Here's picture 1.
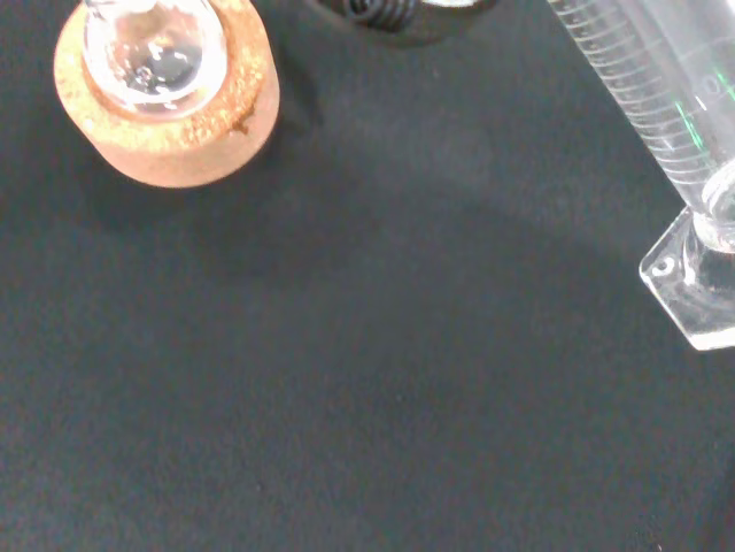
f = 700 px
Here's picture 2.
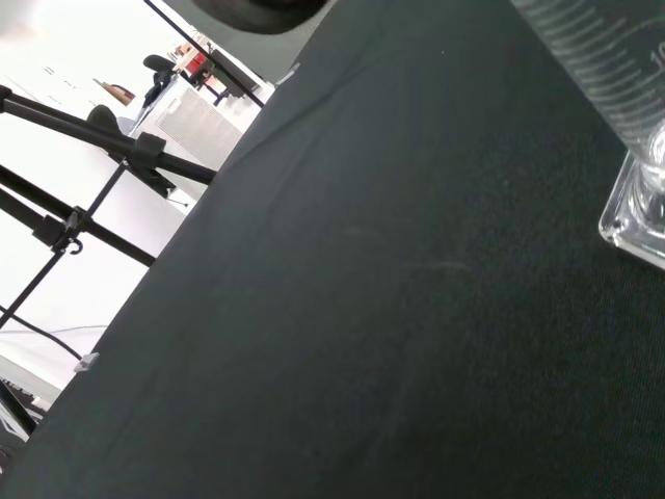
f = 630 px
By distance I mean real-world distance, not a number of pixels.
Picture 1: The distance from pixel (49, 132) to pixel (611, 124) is 22.9 cm.
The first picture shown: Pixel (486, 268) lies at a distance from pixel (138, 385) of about 13.8 cm.
